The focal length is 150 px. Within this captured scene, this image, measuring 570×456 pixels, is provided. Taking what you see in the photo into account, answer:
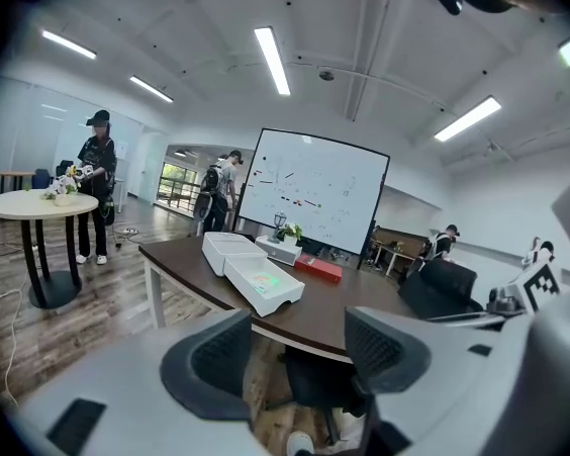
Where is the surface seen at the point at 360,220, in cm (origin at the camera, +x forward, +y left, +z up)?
(114.7, -60.9, 6.0)

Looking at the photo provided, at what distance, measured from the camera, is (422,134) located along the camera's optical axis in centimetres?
223.9

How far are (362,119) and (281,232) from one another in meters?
3.61

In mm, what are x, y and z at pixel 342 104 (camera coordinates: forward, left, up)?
(2724, -1210, 2775)

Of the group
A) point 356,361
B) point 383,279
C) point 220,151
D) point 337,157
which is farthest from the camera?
point 220,151

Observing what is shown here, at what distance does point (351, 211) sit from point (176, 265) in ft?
3.88

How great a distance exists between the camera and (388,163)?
105.6cm

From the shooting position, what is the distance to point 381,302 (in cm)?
57.1

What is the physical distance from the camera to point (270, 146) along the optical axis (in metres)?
1.34

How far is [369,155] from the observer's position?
1.09 meters

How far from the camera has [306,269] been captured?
0.76 meters

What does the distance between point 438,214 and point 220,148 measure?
5.88 metres

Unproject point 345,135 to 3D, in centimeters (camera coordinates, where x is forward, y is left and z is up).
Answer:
(293.3, -129.4, 206.0)

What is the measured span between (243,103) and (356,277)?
476.5 cm

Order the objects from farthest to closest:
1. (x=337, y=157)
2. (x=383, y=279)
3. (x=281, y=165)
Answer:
(x=281, y=165), (x=337, y=157), (x=383, y=279)

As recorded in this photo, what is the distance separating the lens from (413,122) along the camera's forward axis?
223.7cm

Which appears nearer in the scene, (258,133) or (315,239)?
(315,239)

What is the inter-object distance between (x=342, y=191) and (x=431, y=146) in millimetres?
3376

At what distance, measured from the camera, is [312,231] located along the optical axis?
49.77 inches

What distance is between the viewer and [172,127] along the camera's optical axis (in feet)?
13.25

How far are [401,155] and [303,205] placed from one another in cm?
316.3

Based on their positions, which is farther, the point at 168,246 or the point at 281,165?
the point at 281,165

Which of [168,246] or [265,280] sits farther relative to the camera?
[168,246]
